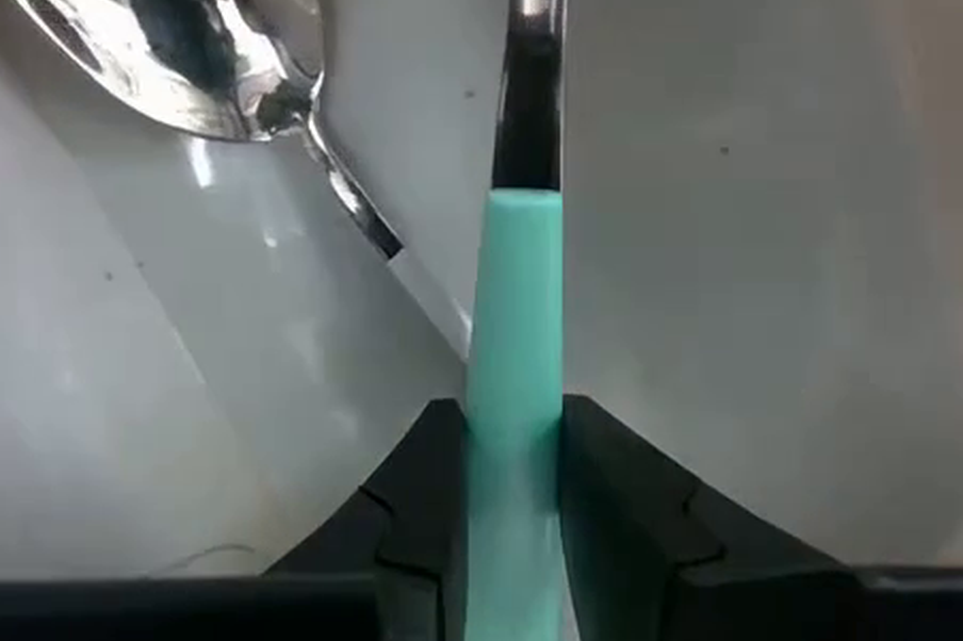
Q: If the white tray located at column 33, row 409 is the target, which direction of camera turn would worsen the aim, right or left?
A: right
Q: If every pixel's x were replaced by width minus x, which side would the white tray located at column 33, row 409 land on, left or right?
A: right
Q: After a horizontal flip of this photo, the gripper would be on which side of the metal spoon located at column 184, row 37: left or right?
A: left
